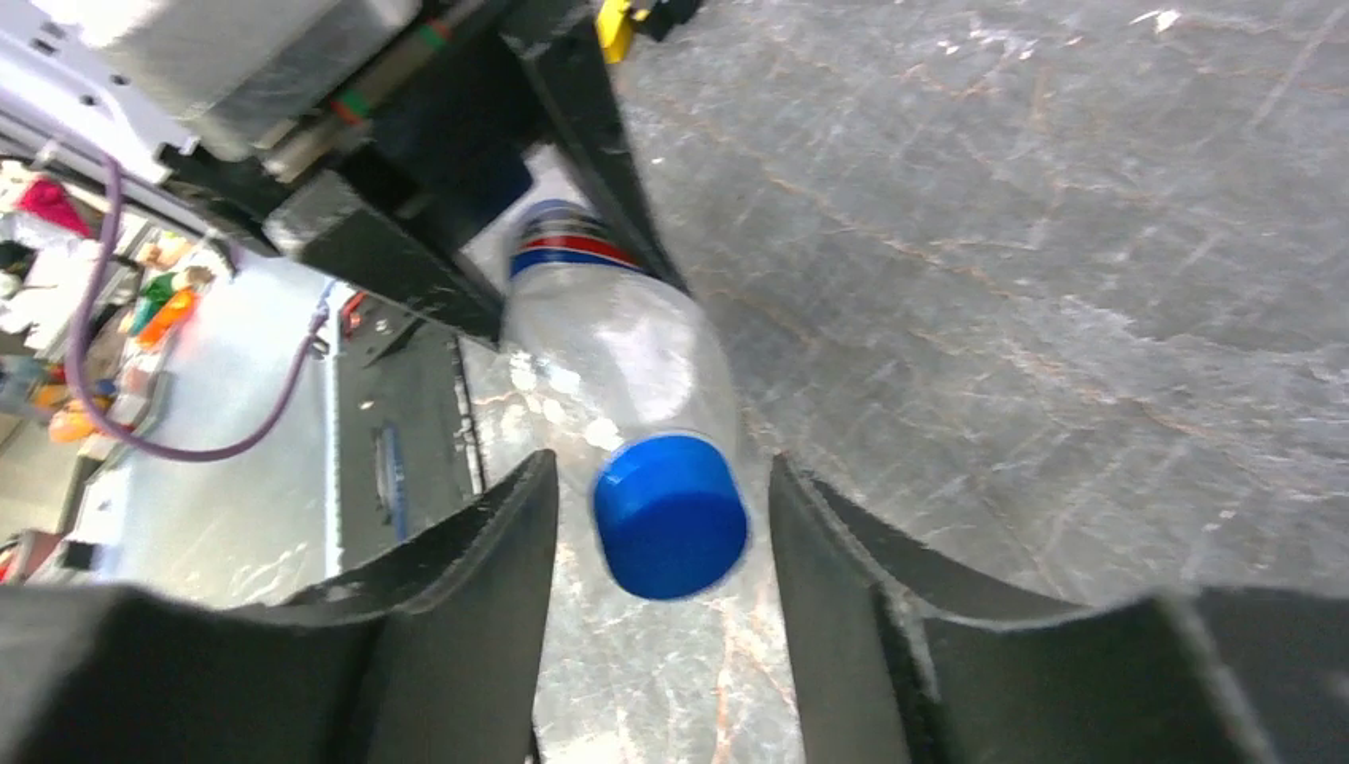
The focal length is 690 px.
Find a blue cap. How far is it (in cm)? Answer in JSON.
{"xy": [672, 521], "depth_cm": 12.9}
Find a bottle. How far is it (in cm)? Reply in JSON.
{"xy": [621, 374], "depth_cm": 15.6}
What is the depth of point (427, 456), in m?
0.39
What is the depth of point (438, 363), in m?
0.42
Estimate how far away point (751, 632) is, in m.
0.23
